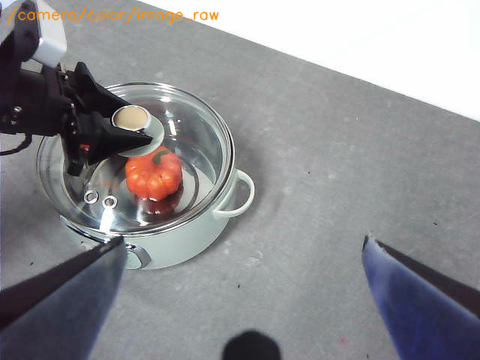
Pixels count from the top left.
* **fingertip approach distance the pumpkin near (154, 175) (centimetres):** 31.1
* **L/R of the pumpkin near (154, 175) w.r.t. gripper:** left
